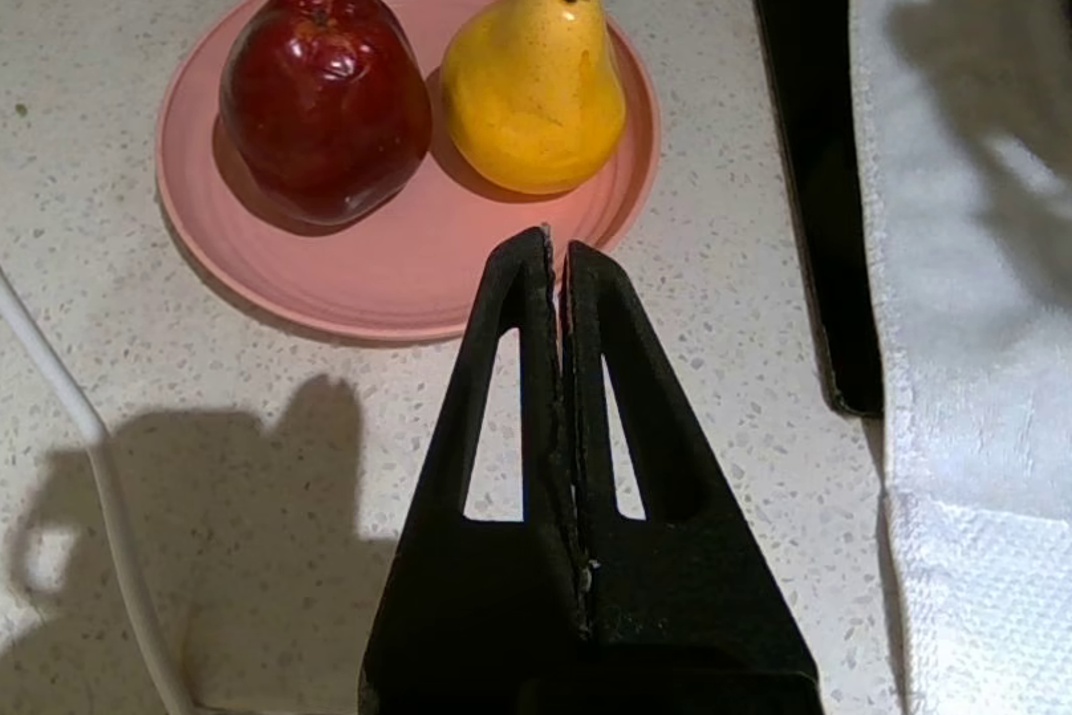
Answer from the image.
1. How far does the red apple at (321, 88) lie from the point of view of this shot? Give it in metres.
It's roughly 0.269 metres from the lens.
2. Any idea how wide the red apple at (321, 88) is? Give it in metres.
That'd be about 0.065 metres.
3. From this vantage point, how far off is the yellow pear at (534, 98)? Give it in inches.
Its depth is about 11.4 inches.
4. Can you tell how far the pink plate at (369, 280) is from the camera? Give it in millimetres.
Approximately 316 millimetres.
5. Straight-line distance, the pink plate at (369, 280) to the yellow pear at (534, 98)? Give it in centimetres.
8.8 centimetres
